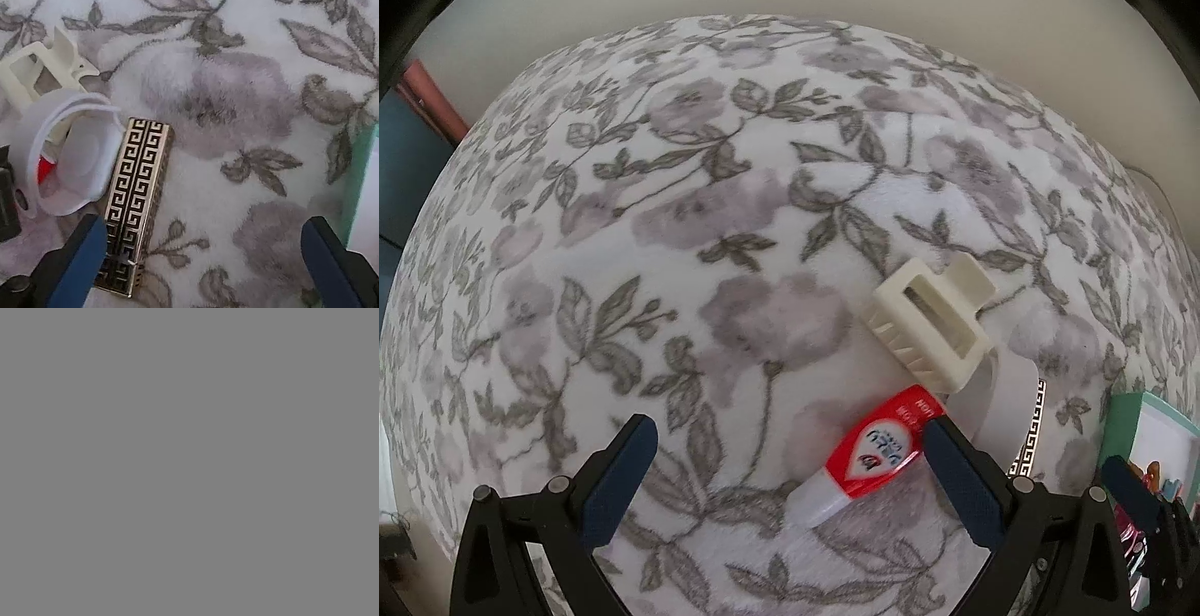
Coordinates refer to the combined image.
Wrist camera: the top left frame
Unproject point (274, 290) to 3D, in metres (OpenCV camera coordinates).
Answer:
(0.037, 0.062, 0.134)

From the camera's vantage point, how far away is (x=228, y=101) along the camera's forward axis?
155mm

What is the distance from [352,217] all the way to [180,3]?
6.00 inches

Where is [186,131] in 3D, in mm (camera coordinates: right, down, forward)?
(-1, -11, 160)

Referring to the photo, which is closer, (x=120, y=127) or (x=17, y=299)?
(x=17, y=299)

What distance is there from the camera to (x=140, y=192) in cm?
14.1

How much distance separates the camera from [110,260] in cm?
13.5

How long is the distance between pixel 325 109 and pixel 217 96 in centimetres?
5.3

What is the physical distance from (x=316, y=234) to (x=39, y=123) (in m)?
0.10

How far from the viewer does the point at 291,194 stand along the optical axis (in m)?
0.14

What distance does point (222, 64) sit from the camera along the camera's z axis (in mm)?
152

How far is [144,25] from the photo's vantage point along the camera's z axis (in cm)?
18.1

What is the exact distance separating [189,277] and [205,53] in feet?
0.35

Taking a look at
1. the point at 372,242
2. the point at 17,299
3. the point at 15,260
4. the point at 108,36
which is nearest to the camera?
the point at 17,299

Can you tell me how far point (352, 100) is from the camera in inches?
5.54

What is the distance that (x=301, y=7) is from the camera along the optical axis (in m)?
0.17

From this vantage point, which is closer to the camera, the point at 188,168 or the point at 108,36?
the point at 188,168

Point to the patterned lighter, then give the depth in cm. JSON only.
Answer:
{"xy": [137, 198], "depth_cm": 14.0}
